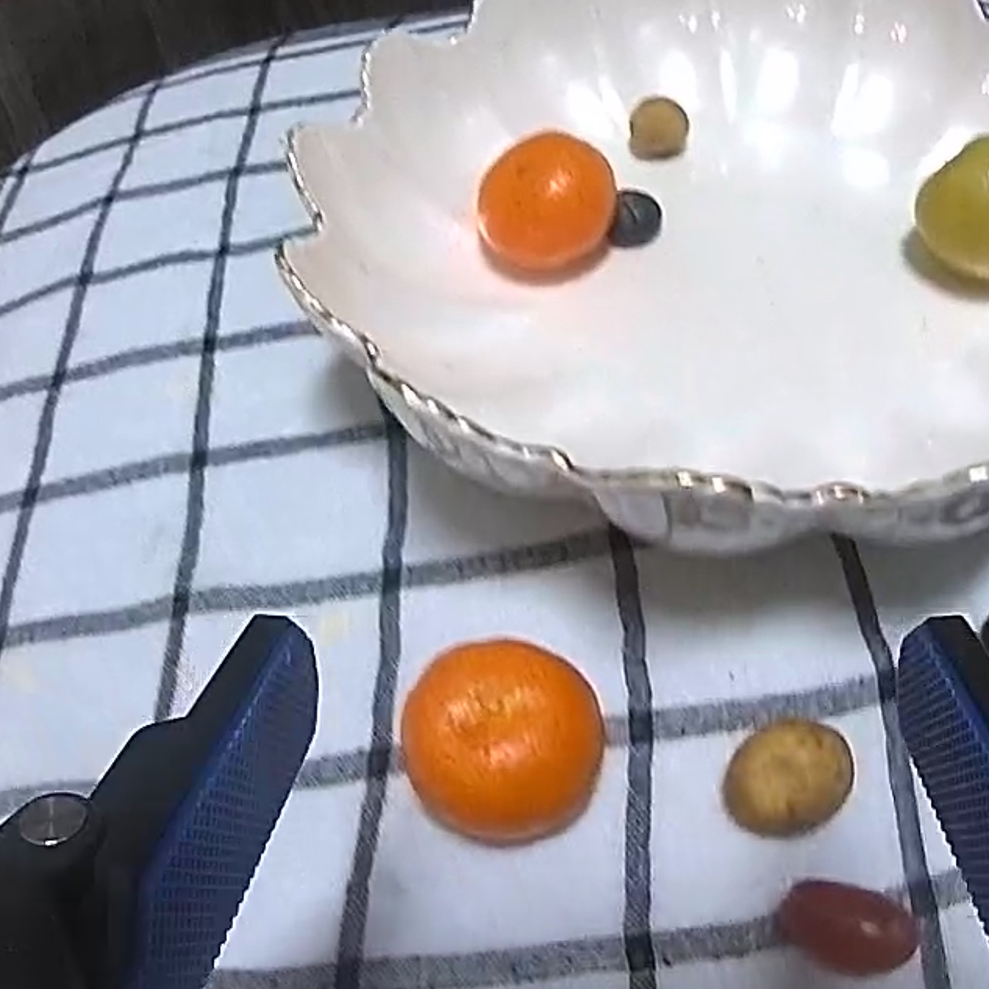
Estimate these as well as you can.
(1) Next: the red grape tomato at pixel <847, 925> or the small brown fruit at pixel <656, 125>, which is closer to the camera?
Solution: the red grape tomato
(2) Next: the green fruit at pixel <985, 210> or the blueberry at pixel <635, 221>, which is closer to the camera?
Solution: the green fruit
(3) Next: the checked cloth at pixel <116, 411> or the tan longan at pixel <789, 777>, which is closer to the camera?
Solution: the tan longan
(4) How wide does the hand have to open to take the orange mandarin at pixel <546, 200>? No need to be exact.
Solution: 45mm
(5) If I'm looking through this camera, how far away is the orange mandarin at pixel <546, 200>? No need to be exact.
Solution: 299mm
